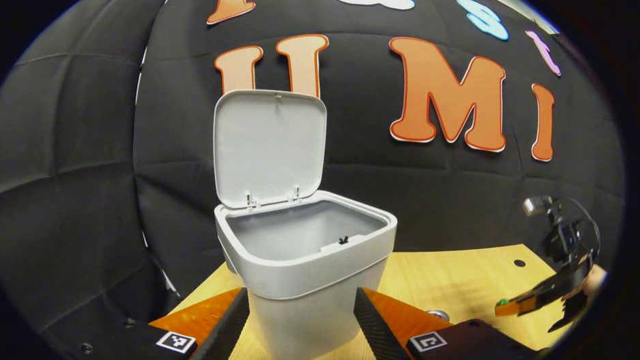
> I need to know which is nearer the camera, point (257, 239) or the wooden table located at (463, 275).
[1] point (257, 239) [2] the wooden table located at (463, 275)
1
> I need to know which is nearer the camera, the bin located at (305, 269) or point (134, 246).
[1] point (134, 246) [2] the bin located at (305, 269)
2
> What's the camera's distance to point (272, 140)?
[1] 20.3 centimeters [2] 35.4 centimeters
2
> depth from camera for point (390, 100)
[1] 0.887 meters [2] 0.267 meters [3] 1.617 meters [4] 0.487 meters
4
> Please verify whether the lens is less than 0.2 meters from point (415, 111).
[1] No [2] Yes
1
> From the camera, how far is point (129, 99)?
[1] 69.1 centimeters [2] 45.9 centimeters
2
